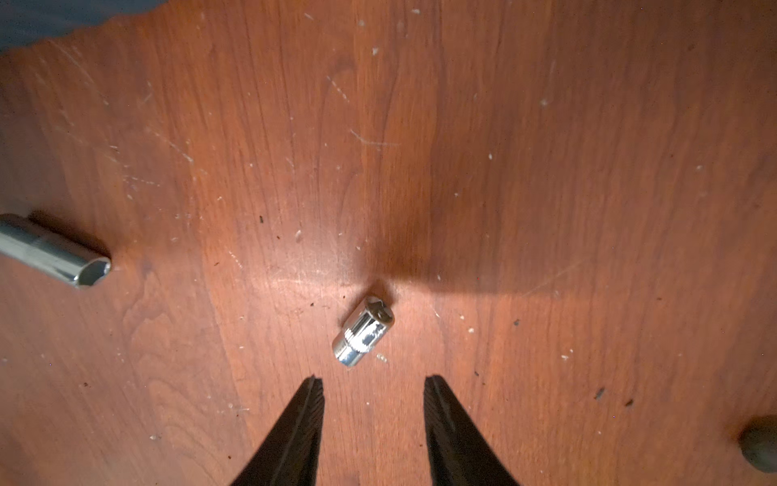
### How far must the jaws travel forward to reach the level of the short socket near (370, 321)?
Roughly 2.5cm ahead of the tips.

